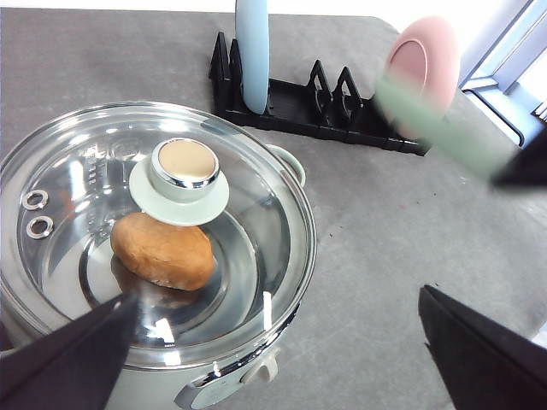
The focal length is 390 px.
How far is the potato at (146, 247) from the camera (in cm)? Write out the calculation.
Actual size ≈ 9.1 cm
Edge pixels: (110, 238), (214, 265)
Size in pixels = sqrt((214 - 110)^2 + (265 - 238)^2) = 107 px
Depth = focal length * actual size / size in pixels = 390 * 9.1 / 107 = 33.2 cm
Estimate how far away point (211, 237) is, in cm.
42.2
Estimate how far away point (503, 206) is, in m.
0.74
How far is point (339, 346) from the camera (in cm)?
44.1
